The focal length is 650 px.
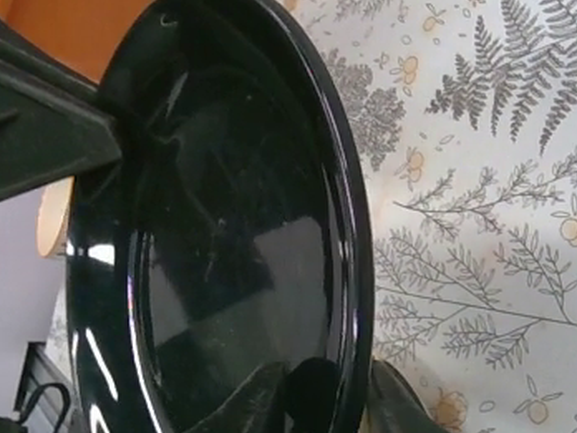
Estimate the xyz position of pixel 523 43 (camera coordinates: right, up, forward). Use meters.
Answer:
(0.111, 0.081, 0.312)

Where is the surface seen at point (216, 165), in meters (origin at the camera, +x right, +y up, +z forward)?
(-0.019, 0.014, 0.182)

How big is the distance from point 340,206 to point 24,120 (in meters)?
0.14

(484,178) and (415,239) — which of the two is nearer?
(484,178)

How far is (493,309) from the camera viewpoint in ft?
0.94

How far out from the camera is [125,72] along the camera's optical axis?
0.653 ft

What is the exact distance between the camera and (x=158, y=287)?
0.677 feet

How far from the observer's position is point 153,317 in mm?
204

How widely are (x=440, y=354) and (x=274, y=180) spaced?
0.596ft

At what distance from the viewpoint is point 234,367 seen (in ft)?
0.55

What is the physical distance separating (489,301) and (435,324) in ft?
0.11

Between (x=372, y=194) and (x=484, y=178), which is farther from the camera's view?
(x=372, y=194)

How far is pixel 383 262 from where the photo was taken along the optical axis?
13.90 inches

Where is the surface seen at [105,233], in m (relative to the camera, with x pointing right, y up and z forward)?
(-0.060, -0.006, 0.220)

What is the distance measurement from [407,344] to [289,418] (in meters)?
0.20

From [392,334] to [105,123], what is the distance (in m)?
0.19

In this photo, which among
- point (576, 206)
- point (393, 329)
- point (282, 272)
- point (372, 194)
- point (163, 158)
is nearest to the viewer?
point (282, 272)

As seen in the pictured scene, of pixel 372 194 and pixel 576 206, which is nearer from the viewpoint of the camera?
pixel 576 206

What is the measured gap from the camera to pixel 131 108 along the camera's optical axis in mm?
208

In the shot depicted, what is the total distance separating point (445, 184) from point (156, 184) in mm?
173

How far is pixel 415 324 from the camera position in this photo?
0.32 meters

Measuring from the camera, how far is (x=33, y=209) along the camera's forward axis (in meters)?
0.84

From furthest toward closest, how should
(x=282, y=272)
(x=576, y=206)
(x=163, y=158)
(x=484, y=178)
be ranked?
(x=484, y=178), (x=576, y=206), (x=163, y=158), (x=282, y=272)
